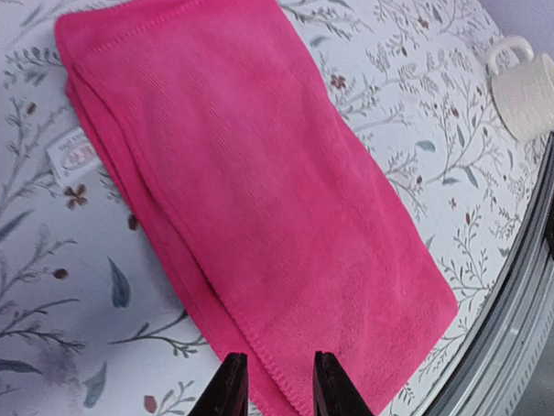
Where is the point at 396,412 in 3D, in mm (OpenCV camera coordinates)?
(90, 155, 190)

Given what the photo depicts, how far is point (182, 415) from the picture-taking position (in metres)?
0.14

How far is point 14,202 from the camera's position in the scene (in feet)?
0.43

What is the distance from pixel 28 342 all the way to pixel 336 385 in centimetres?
15.9

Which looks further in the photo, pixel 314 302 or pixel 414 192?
pixel 414 192

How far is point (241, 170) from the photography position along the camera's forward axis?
166 mm

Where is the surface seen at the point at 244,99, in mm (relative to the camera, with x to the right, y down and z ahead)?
(-19, -63, 173)

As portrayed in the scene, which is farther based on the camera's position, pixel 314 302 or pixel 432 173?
pixel 432 173

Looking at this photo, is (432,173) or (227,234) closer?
(227,234)

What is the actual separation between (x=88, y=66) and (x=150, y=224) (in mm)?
97

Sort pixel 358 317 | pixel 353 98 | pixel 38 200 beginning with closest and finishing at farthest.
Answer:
pixel 38 200, pixel 358 317, pixel 353 98

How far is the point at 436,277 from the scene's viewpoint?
200mm

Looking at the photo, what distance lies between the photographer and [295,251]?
16.8 centimetres

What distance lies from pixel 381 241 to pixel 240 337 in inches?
4.07

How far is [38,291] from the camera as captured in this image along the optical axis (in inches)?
5.04

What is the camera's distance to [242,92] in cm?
17.3

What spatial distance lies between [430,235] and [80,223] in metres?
0.24

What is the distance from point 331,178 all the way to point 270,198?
1.61 inches

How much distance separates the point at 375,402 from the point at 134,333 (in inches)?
6.04

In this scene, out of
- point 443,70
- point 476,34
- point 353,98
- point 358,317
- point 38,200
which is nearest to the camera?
point 38,200

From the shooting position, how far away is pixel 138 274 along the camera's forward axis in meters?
0.15

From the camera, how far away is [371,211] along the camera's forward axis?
18.8 cm

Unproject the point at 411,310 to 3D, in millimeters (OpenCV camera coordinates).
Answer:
(90, 69, 189)
